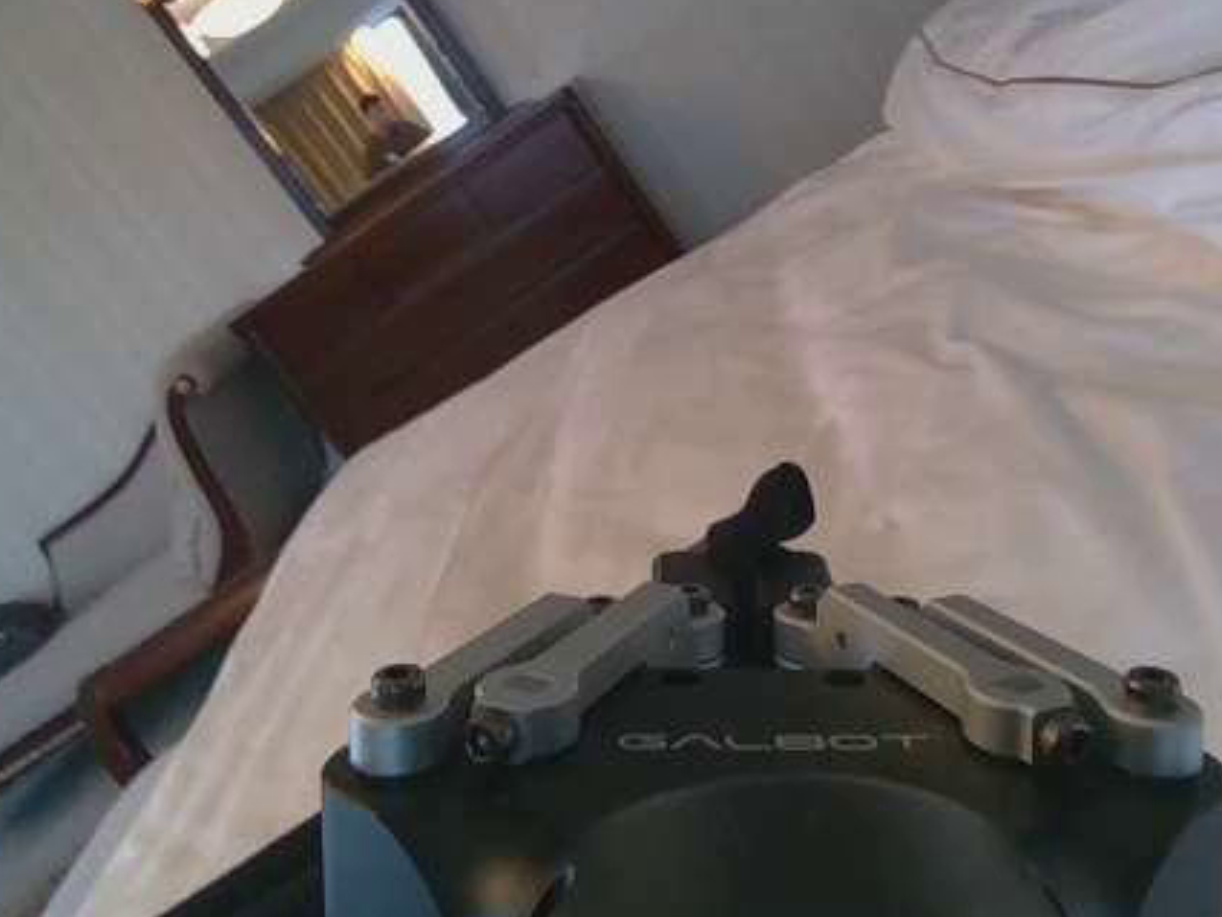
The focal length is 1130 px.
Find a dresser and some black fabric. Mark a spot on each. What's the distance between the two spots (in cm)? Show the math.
Dresser: pixel (524, 225), depth: about 309.5 cm
Black fabric: pixel (12, 628), depth: about 350.8 cm
Gap in the image plane: about 206.8 cm
Depth gap = 350.8 - 309.5 = 41.3 cm
Straight-line distance = sqrt(gap in the image plane^2 + depth gap^2) = sqrt(206.8^2 + 41.3^2) = 210.9 cm
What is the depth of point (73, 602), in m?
3.66
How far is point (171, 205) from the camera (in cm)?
347.5
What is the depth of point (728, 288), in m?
1.32
